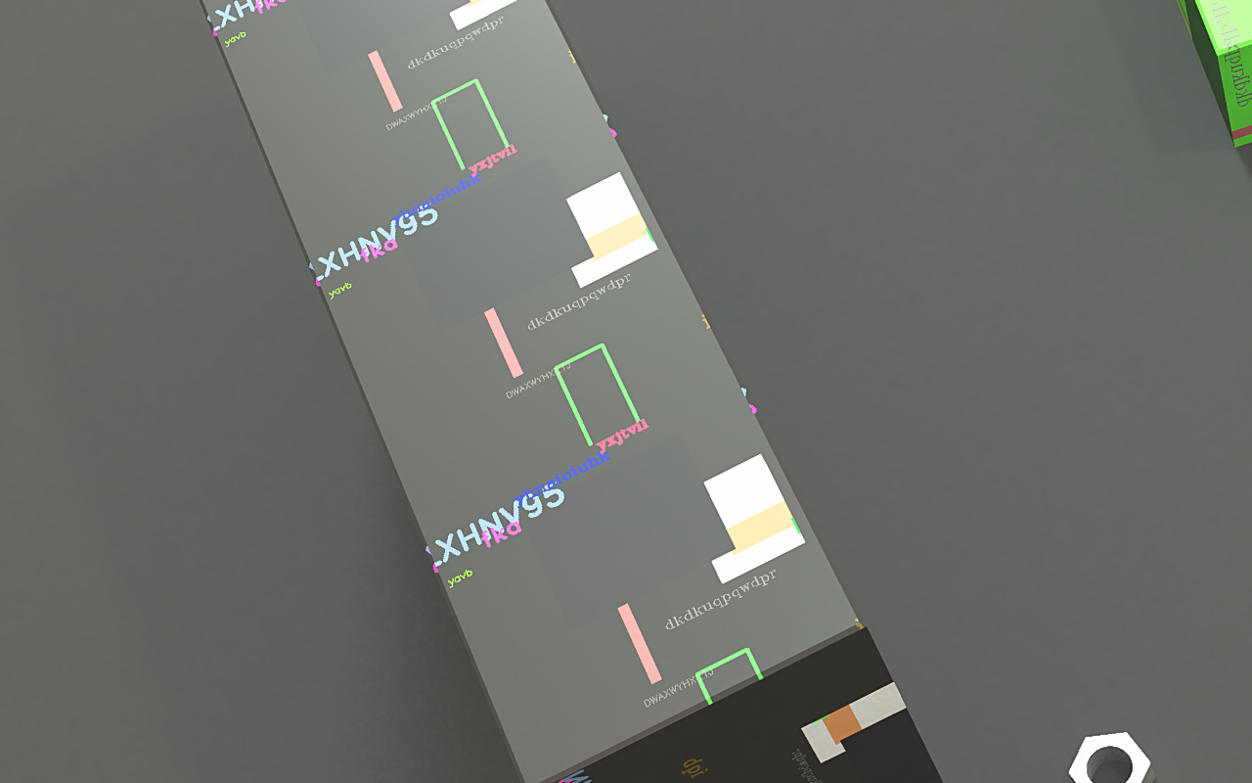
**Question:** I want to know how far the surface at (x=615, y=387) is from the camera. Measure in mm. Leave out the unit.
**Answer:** 547

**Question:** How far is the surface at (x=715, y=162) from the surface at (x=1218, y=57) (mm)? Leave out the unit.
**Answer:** 143

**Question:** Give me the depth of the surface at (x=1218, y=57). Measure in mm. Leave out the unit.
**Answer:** 730

